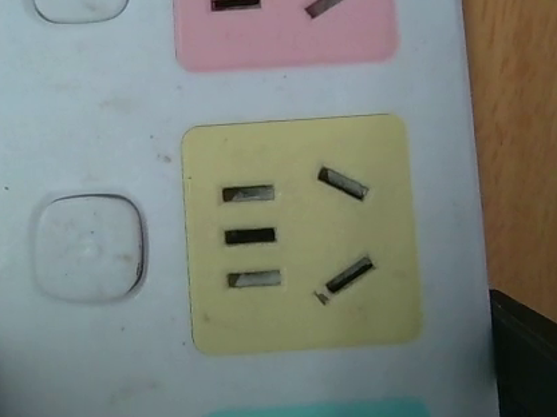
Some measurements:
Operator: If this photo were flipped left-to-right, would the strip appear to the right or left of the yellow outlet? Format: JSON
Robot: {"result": "right"}
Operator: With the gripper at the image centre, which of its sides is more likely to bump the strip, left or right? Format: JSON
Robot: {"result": "left"}
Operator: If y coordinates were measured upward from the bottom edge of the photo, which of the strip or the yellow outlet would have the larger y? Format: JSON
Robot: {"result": "the strip"}
